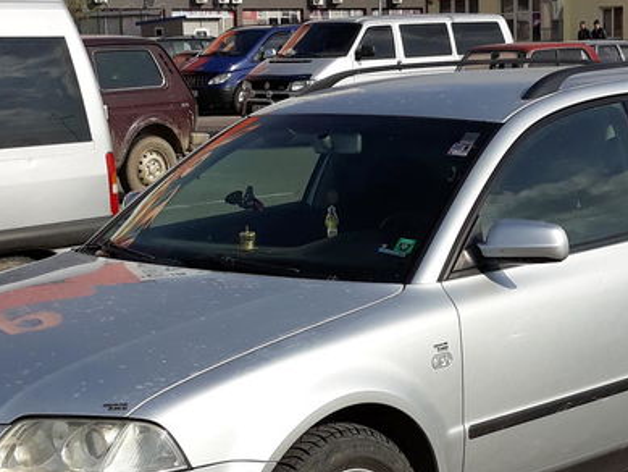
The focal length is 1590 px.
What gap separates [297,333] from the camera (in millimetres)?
4178

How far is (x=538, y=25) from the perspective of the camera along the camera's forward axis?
5746 centimetres

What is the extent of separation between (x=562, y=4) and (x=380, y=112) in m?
53.2

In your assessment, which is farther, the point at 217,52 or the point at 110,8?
the point at 110,8

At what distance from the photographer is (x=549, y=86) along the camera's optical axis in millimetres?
5276

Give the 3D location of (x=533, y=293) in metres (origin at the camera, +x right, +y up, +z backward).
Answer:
(0.66, -0.17, -4.73)

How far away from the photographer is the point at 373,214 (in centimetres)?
489

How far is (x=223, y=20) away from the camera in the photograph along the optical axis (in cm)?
6462

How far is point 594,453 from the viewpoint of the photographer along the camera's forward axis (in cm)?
496

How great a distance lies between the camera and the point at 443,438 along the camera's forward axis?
4416 mm

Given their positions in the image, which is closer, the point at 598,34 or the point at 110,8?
the point at 598,34

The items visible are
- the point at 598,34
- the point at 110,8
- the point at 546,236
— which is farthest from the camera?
the point at 110,8

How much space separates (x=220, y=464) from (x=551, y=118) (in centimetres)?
186

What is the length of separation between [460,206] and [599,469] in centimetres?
99

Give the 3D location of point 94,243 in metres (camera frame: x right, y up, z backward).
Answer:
(-0.76, -0.03, -5.51)

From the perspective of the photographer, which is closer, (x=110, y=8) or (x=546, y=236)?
(x=546, y=236)

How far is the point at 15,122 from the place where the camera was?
807 centimetres

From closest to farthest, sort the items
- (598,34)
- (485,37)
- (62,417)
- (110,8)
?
(62,417), (485,37), (598,34), (110,8)

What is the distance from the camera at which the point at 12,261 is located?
26.1 feet

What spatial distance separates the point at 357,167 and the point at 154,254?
2.36 ft

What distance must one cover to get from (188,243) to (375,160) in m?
0.67

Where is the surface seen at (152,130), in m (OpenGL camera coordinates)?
(-1.81, 1.18, -17.84)

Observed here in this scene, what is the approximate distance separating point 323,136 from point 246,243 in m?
0.55
